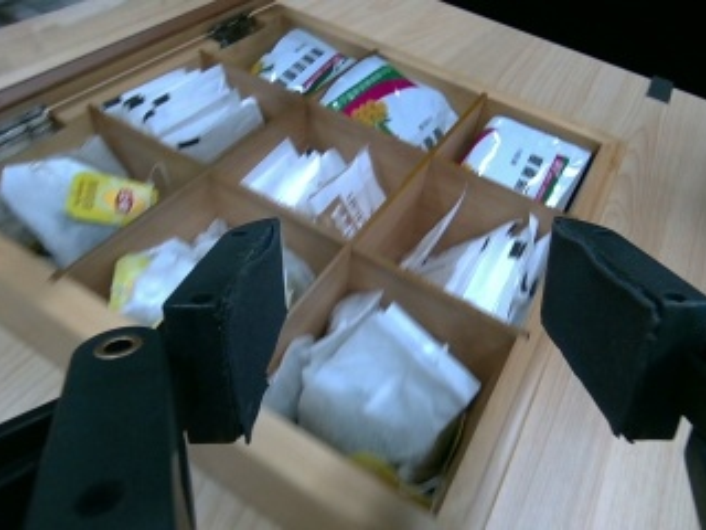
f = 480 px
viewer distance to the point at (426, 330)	7.0 in
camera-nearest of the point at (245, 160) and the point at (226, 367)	the point at (226, 367)
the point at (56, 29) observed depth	8.0 in
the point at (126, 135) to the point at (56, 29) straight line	1.9 in
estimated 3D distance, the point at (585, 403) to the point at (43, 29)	11.4 in
